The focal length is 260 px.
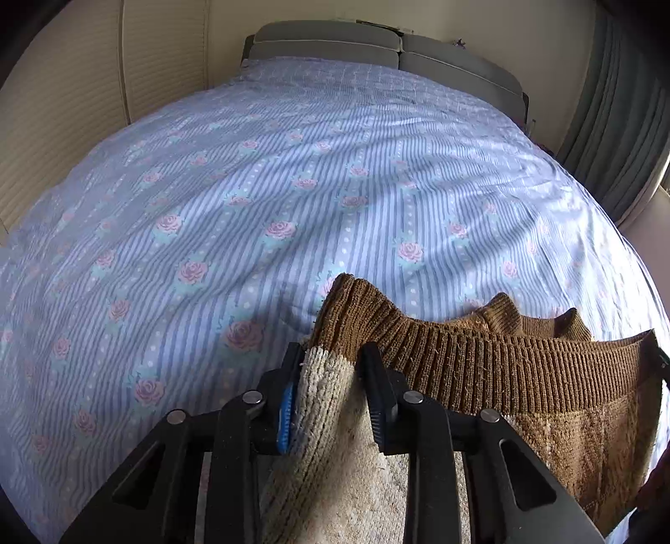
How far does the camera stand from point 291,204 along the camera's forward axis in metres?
0.21

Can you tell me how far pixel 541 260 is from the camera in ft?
0.70

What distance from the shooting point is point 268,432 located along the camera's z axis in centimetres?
6.6

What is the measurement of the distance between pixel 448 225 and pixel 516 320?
0.367ft

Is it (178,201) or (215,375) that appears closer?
(215,375)

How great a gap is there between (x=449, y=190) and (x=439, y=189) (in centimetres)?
1.5

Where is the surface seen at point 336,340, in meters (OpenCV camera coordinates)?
(0.002, 0.024, 0.106)

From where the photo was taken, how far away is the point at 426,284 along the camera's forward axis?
0.582ft

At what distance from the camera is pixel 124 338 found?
0.420 ft

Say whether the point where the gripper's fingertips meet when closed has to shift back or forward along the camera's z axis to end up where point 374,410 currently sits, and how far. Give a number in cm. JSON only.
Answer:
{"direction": "back", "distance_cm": 5.4}

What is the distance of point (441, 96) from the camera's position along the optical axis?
83.2 cm

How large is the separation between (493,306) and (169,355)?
0.685 ft

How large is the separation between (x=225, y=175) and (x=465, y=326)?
0.852 feet

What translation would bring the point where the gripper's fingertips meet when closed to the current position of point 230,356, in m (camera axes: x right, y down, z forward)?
(-0.056, 0.005, 0.001)

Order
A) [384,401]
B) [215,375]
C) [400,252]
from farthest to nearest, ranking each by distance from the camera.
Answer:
[400,252] → [215,375] → [384,401]

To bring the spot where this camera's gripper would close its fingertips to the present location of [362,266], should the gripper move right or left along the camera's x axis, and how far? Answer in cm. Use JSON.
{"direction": "right", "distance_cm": 2.1}

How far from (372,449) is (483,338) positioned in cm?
9.3

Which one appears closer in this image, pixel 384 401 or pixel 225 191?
pixel 384 401

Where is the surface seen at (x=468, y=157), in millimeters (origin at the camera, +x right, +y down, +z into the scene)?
(238, -220, 361)

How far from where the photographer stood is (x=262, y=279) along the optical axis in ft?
0.52

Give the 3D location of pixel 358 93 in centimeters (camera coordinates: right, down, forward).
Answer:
(8.5, -61.0, 65.3)

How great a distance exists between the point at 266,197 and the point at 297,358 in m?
0.17

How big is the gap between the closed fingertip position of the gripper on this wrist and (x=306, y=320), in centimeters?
2.7

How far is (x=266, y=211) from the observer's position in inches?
8.10

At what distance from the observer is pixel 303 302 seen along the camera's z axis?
0.15 meters

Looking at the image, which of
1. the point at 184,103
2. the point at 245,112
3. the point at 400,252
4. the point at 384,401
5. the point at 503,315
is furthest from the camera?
the point at 184,103

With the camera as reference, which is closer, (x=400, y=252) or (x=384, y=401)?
(x=384, y=401)
